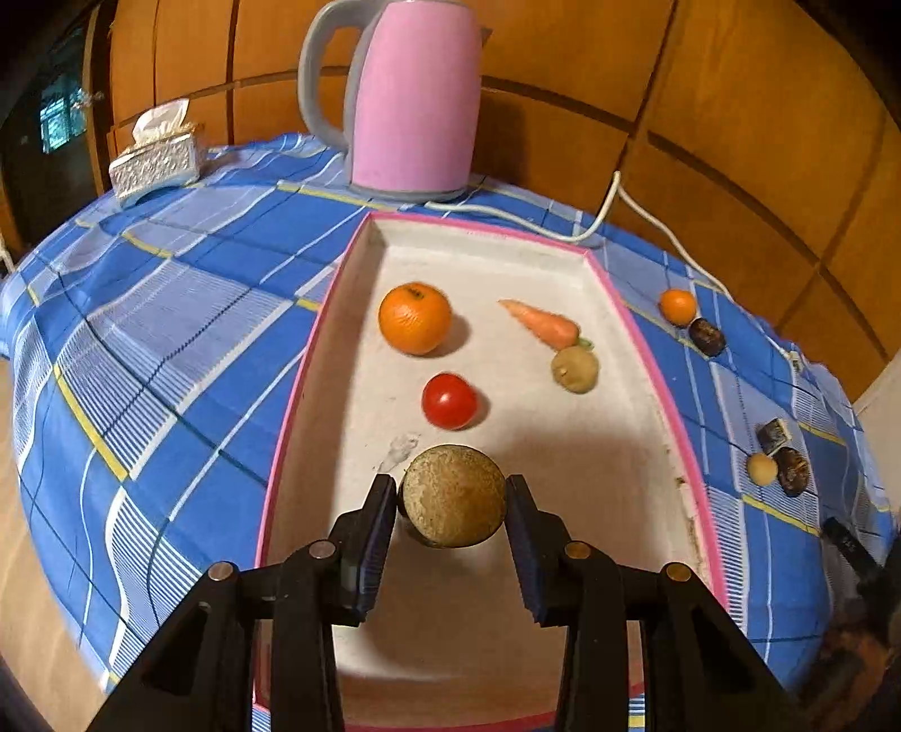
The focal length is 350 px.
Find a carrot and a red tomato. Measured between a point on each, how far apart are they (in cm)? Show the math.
Carrot: at (552, 329), depth ≈ 20.7 cm
Red tomato: at (449, 400), depth ≈ 15.1 cm
Gap across the image ≈ 7.7 cm
Depth gap = 20.7 - 15.1 = 5.6 cm
Distance = √(gap across the image² + depth gap²) = √(7.7² + 5.6²) = 9.5 cm
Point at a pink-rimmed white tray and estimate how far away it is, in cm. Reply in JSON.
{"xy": [449, 649], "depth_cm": 10.5}
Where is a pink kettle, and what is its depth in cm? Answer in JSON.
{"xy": [411, 97], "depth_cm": 23.6}
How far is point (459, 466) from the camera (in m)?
0.111
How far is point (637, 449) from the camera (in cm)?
17.8
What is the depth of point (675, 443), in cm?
15.7
